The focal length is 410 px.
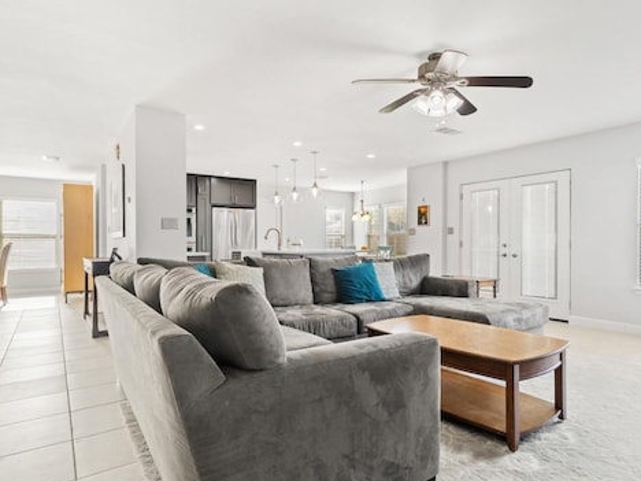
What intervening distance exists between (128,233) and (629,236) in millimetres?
5721

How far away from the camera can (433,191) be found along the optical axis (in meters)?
7.07

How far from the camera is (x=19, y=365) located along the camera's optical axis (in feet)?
11.7

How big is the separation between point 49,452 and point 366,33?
294 cm

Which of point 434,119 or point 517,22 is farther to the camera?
point 434,119

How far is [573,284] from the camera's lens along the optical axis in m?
5.09

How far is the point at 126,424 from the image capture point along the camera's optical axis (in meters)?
2.36

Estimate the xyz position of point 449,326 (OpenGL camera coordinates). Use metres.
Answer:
(0.88, -0.59, -2.70)

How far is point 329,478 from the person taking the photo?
1.35m

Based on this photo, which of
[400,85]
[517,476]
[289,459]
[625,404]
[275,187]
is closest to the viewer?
[289,459]

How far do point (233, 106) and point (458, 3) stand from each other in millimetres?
2489

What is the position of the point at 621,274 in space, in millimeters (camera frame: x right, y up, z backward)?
(3578, -408, -4602)

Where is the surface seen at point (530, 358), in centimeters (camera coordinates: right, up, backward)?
(103, -58, -192)

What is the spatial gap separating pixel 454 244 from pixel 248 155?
364 cm

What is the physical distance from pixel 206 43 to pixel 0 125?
3.66m

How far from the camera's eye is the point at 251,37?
2816 mm

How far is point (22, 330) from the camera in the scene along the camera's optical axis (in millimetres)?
4889

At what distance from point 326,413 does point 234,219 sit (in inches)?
292

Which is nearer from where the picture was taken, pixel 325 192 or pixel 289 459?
pixel 289 459

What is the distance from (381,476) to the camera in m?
1.46

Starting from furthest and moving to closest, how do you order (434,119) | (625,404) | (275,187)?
(275,187) → (434,119) → (625,404)

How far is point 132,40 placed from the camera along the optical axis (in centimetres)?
293

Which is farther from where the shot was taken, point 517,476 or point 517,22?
point 517,22
